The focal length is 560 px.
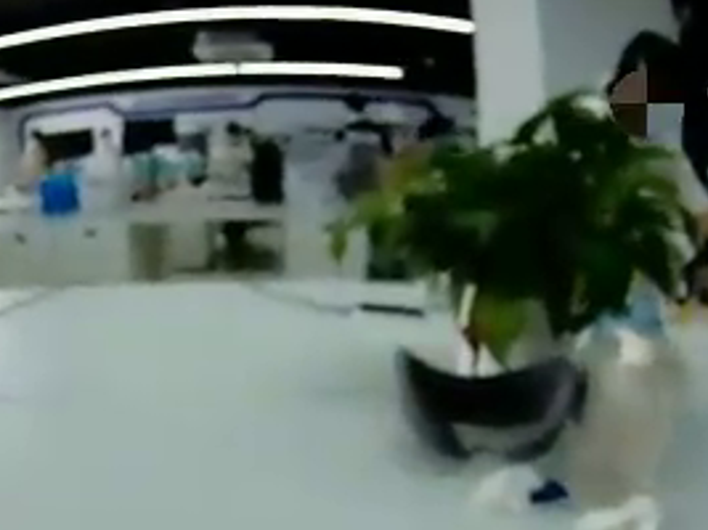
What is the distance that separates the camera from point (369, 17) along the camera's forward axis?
14.743 ft

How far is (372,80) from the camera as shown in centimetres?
497.1

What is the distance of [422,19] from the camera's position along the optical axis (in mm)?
4550

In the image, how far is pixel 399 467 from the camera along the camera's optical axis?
457 millimetres

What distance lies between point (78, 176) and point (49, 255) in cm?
82.3

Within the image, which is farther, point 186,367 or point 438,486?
point 186,367

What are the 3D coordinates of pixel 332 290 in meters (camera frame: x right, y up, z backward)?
(-0.041, -0.049, -1.095)

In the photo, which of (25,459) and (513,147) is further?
(513,147)

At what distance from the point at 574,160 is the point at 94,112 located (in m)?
5.078

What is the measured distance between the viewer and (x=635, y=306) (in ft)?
1.550

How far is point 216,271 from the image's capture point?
3.621 meters

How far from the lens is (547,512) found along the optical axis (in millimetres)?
398

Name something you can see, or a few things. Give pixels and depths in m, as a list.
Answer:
- table (141,510): 0.363 m

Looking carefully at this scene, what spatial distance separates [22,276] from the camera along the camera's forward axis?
2.500 m

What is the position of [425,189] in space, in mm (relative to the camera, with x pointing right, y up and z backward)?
(76, 79, -578)

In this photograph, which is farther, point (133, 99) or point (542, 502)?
point (133, 99)

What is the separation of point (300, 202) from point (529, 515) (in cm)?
293.2

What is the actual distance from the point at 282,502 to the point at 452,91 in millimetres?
5080
